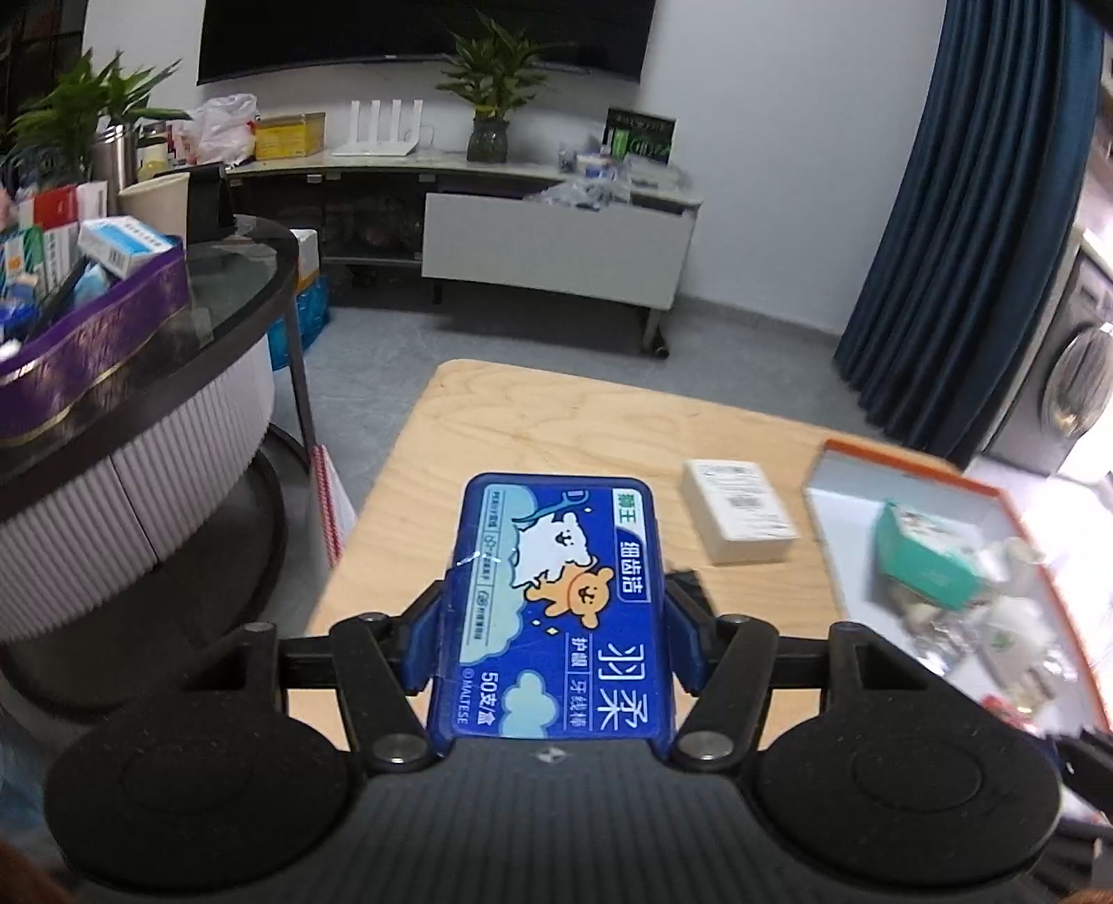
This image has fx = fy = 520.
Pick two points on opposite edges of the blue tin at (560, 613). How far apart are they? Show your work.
Real span ≈ 5.6 cm
Edge pixels: (442, 612), (663, 614)
Span in the image = √((663 - 442)² + (614 - 612)²) = 221 px
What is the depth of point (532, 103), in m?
1.232
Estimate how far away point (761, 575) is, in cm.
32.2
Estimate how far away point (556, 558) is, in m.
0.139
